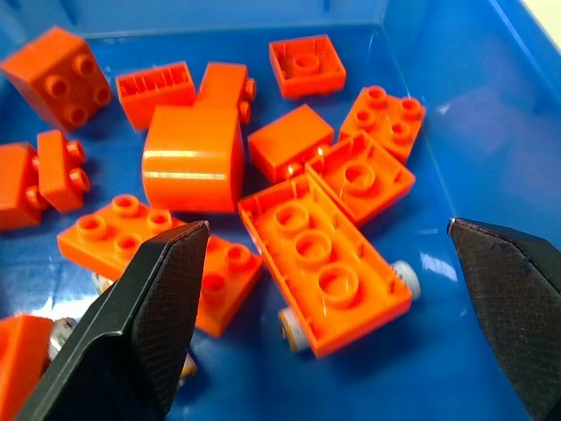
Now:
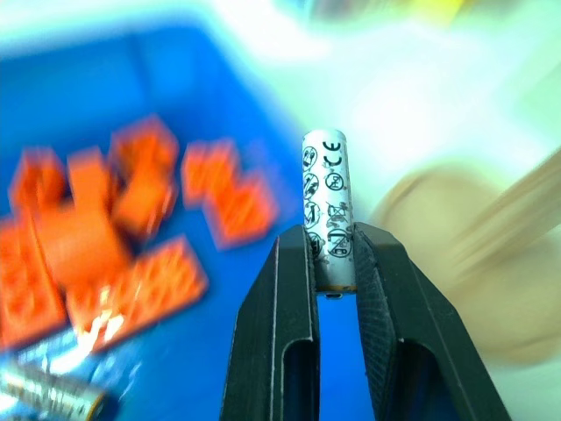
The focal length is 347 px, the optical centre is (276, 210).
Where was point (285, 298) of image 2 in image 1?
on the gripper
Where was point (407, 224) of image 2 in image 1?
out of view
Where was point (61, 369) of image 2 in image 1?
hidden
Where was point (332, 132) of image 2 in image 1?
out of view
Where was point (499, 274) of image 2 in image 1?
out of view
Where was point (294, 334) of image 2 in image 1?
on the gripper
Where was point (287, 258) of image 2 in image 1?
on the gripper
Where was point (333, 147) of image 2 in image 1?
out of view
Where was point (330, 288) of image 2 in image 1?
on the gripper
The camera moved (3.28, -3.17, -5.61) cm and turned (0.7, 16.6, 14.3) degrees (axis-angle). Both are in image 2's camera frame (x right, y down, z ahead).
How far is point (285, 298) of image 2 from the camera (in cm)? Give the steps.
Same point in image 1: it moves with the camera, so can't triangulate
Depth ≈ 6.5 cm
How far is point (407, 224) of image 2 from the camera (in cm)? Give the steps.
Same point in image 1: out of view, so can't triangulate
Depth ≈ 23.3 cm
